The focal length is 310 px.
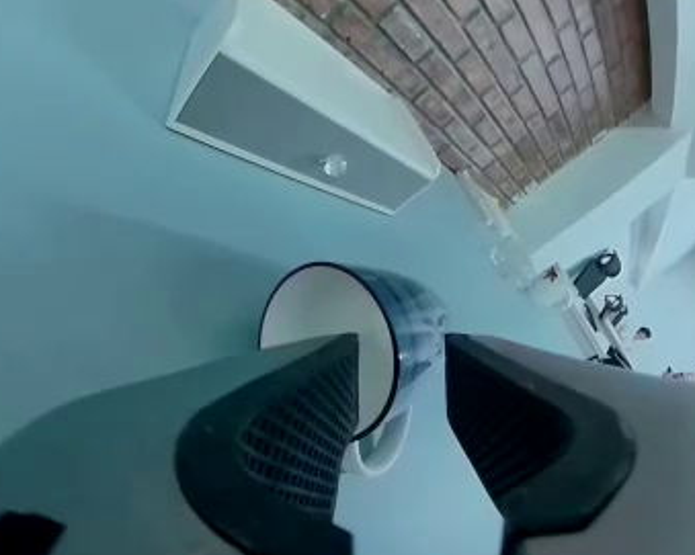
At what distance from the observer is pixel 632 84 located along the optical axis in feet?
1.859

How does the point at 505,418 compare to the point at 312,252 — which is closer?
the point at 505,418

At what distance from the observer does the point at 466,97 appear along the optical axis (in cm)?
55.9

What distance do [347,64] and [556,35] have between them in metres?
0.559

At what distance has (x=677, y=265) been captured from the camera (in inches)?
144.44

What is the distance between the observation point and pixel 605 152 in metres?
0.752

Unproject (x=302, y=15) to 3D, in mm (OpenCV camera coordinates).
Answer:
(-88, -399, 372)

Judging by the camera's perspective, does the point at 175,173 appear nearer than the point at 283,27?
Yes

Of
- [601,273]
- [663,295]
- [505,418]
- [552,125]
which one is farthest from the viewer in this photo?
[663,295]

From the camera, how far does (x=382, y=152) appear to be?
0.247 m

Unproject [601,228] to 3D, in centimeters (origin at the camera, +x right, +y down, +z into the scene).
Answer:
(94.8, -13.4, 92.3)

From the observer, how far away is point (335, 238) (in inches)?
10.09

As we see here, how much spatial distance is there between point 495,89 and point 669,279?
6163 mm

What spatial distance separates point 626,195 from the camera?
761 mm

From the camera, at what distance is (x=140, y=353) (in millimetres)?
125

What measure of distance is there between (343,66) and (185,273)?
0.800ft

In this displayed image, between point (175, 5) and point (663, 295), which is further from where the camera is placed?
point (663, 295)

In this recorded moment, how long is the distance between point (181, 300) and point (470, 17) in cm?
61.3

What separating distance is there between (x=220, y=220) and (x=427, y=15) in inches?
19.87

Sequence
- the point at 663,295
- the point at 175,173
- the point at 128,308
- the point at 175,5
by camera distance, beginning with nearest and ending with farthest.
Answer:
1. the point at 128,308
2. the point at 175,173
3. the point at 175,5
4. the point at 663,295

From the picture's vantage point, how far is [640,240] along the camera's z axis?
6.531 feet

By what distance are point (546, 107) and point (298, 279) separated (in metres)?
0.835

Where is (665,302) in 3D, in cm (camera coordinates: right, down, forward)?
(538.9, 83.6, 385.2)
